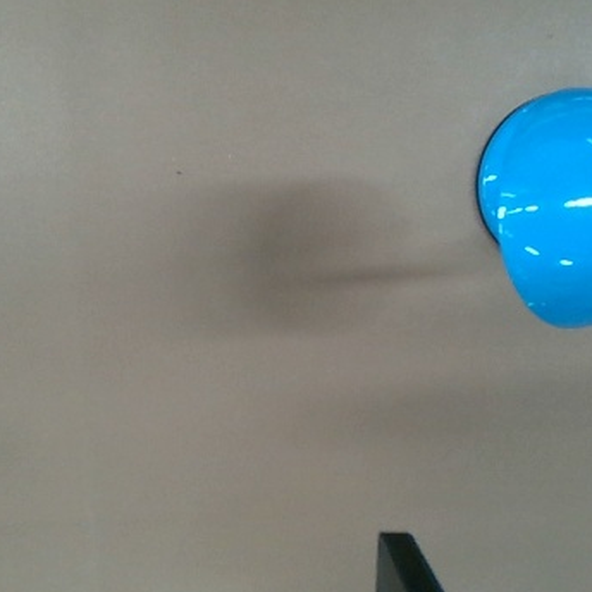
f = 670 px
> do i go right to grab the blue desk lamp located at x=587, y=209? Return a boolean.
true
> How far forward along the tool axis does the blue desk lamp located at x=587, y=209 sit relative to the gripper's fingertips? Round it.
About 0.14 m.
